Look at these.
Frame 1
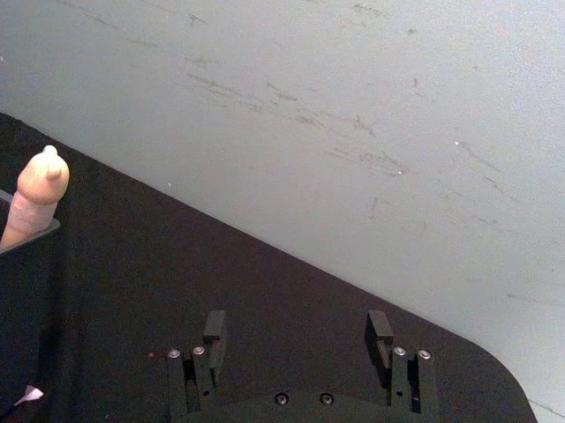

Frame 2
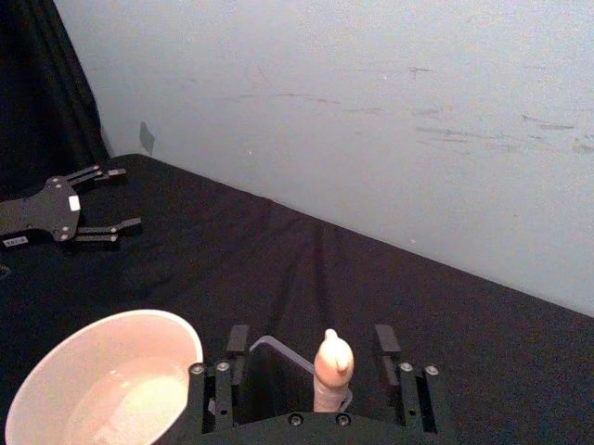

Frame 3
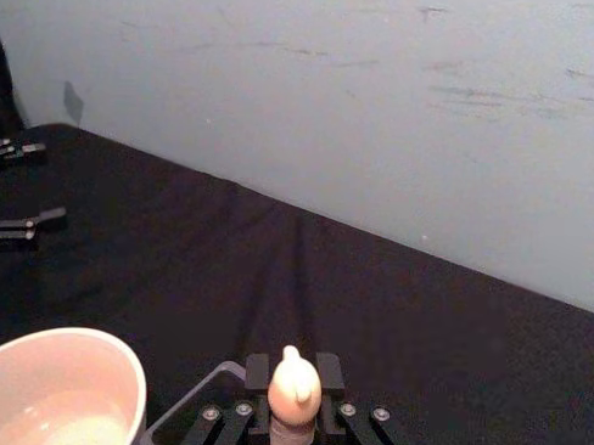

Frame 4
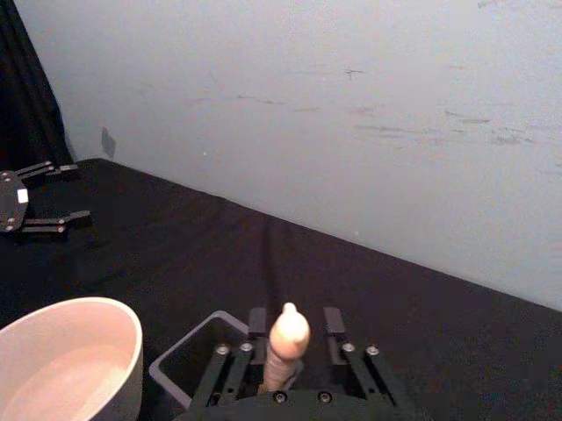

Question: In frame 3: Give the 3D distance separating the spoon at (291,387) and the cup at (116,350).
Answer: Approx. 19.3 cm.

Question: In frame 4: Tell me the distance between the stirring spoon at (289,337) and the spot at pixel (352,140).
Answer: Approx. 31.6 cm.

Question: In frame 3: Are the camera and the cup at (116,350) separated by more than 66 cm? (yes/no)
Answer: No.

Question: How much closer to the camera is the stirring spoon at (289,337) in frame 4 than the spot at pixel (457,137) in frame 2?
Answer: 23.1 cm.

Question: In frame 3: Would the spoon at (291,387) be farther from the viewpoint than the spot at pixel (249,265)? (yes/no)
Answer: No.

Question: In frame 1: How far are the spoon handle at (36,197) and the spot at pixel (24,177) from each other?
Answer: Approx. 0.9 cm.

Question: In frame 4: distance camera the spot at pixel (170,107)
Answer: Approx. 59.4 cm.

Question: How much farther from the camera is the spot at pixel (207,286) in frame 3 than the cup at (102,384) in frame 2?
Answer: 13.1 cm.

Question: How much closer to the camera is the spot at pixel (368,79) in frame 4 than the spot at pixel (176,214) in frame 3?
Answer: 18.0 cm.

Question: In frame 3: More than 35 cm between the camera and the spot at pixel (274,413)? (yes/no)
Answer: No.

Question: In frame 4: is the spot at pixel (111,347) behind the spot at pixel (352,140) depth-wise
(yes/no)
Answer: No.

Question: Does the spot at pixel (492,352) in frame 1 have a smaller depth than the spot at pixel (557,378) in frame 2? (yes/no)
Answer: No.

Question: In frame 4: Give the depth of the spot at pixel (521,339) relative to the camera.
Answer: Approx. 31.8 cm.

